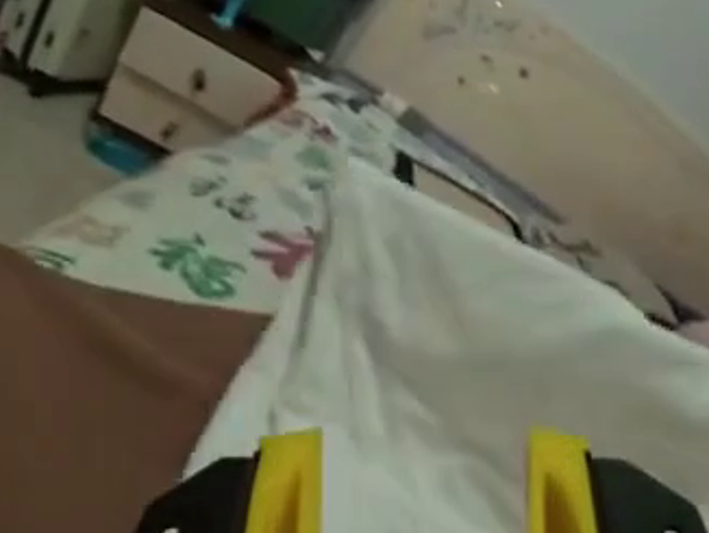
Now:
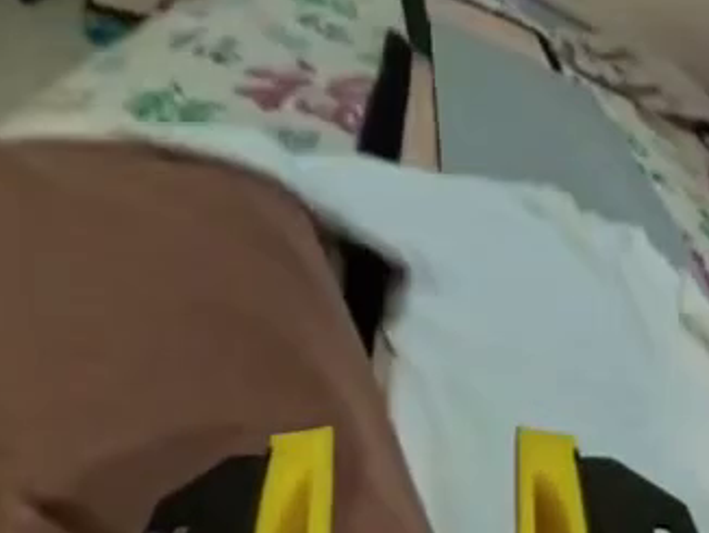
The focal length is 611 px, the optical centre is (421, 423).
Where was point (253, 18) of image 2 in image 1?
[267, 176]
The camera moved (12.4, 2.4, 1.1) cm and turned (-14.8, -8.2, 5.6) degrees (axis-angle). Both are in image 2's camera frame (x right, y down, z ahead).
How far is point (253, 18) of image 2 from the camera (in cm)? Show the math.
In image 1: (267, 176)
Lens distortion: too large to triangulate
Depth ≈ 102.4 cm
